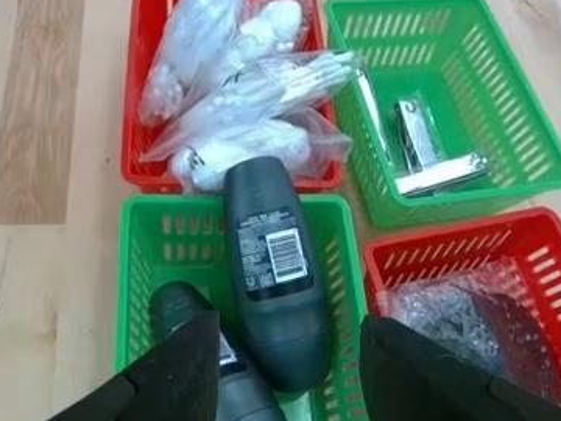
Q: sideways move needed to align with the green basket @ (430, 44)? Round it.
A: 13 centimeters to the right
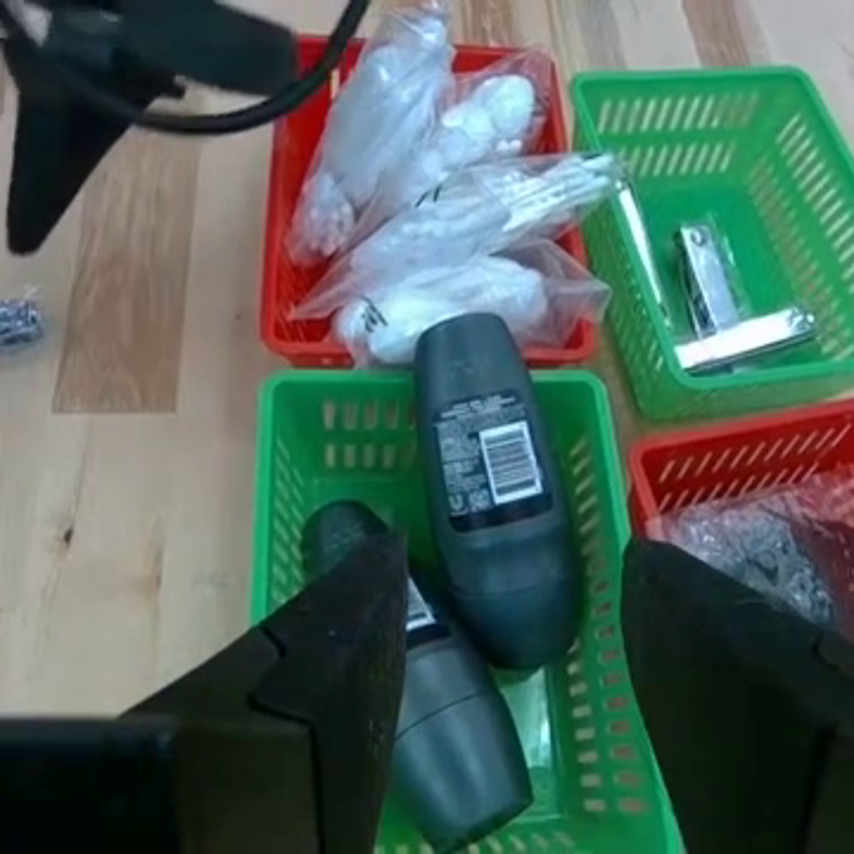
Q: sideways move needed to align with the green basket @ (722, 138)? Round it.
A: 12 centimeters to the right
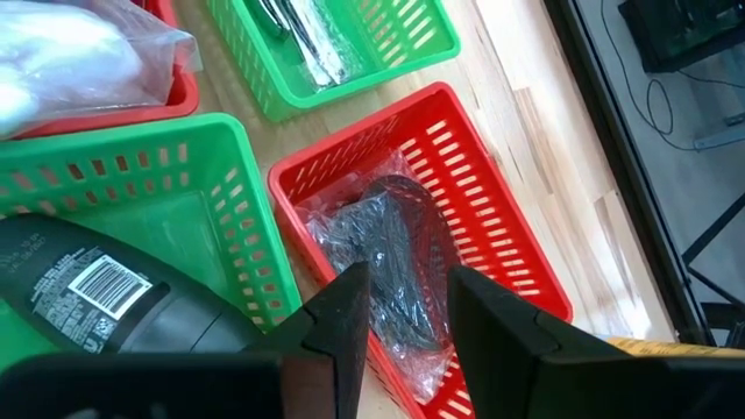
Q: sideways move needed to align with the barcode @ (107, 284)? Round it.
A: 10 centimeters to the left
